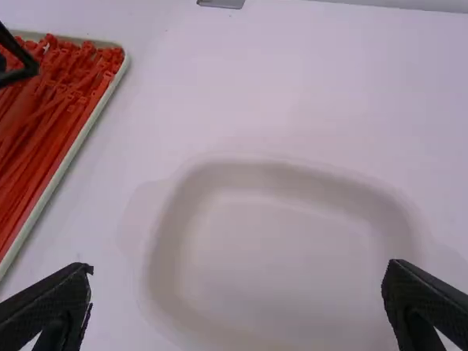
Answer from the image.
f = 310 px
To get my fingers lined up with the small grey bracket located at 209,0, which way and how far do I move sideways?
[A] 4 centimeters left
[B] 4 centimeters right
A
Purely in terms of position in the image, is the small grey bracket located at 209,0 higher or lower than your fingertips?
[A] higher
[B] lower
A
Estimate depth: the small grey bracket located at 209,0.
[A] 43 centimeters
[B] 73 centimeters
A
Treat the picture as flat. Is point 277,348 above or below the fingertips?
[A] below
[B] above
A
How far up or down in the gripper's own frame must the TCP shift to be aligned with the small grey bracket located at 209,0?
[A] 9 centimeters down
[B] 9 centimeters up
B
